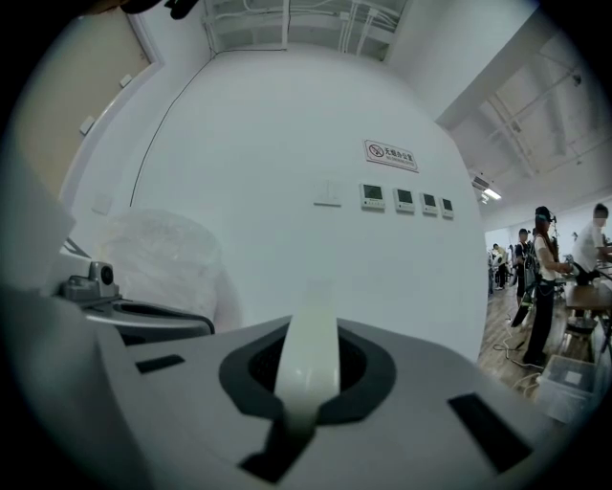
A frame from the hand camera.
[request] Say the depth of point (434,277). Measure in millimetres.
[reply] 449mm
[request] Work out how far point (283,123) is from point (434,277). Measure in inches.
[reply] 34.0in
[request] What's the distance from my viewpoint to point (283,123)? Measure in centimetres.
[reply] 48.1cm
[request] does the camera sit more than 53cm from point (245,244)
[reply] nope
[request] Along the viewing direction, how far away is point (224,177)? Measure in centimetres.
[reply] 42.7cm
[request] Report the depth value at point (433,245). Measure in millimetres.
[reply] 467mm
